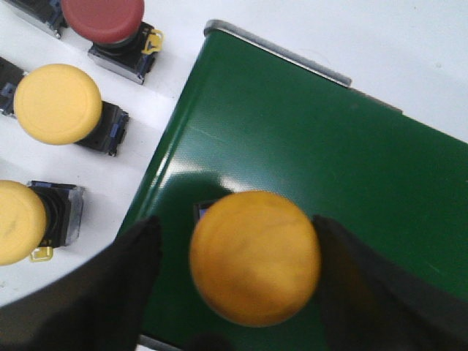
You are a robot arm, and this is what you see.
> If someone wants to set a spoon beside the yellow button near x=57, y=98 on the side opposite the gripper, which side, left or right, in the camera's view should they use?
left
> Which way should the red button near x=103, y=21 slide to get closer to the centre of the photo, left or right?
right
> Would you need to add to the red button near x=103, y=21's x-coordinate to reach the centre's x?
yes
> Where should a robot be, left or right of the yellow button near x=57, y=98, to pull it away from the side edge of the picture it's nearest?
right
